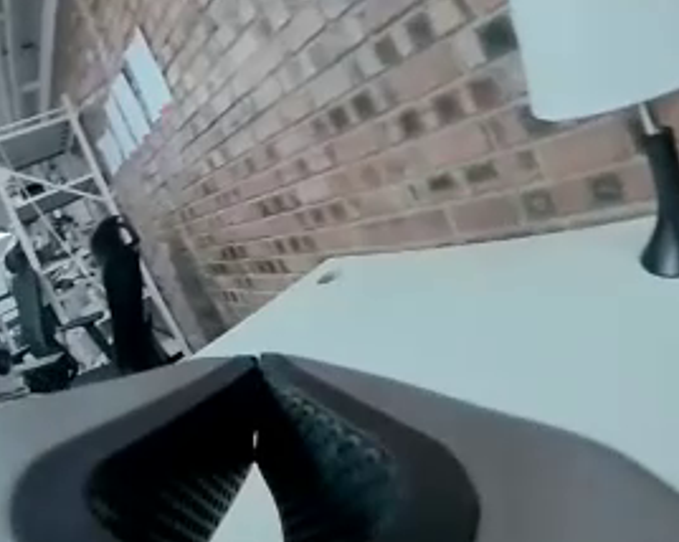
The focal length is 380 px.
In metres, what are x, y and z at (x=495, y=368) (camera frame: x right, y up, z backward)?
(0.153, -0.098, -0.384)

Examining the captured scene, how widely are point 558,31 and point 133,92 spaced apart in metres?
1.483

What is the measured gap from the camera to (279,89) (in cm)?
74.7

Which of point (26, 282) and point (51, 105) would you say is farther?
point (51, 105)

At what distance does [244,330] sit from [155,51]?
93.1 centimetres

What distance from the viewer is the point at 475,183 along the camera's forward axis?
597 millimetres

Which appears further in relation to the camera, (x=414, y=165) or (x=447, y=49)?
(x=414, y=165)

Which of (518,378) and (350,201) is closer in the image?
(518,378)

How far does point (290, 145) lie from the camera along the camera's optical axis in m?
0.825

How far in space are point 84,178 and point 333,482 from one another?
103.85 inches

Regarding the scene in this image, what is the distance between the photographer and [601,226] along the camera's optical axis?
497 mm

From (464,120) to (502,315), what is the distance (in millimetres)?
289

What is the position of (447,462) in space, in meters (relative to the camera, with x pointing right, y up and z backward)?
(0.020, -0.035, -0.070)

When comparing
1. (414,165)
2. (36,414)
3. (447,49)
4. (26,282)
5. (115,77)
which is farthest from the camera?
(26,282)

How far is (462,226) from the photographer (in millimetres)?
660

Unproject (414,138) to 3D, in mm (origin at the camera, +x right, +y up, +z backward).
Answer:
(131, 216, -618)

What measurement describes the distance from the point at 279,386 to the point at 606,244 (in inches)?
20.07

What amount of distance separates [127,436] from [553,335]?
40.7cm

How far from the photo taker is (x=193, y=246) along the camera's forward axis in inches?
60.85

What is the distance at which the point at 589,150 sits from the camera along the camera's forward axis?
462mm

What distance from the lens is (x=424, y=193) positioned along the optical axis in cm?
67.1

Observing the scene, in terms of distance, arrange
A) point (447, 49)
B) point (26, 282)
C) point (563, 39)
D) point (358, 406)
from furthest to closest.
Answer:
point (26, 282) > point (447, 49) > point (563, 39) > point (358, 406)

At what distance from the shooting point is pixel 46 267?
1934mm
